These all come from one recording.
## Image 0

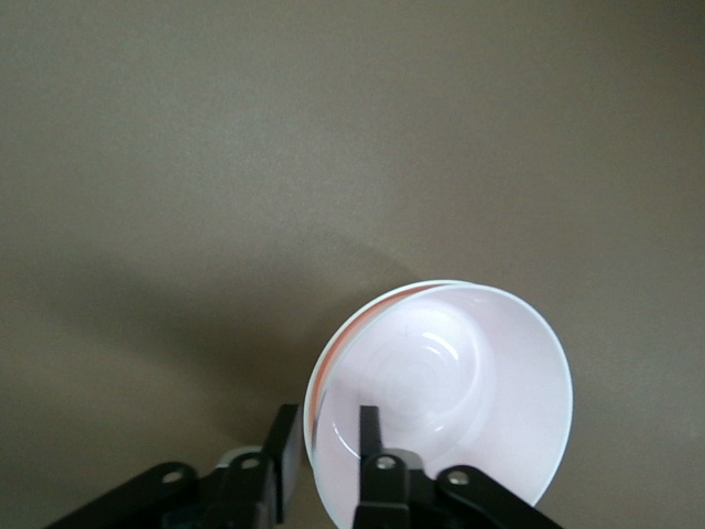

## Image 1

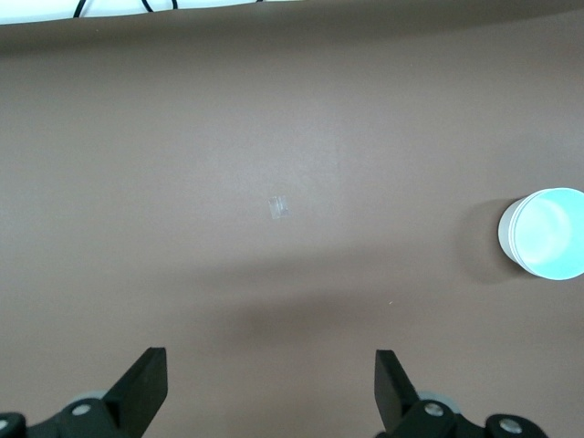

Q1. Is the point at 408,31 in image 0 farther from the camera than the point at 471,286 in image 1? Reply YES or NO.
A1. NO

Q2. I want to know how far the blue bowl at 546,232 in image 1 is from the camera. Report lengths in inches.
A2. 19.4

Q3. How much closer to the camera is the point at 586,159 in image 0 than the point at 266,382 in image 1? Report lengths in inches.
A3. 11.2

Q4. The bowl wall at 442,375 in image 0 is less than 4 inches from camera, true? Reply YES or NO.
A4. NO

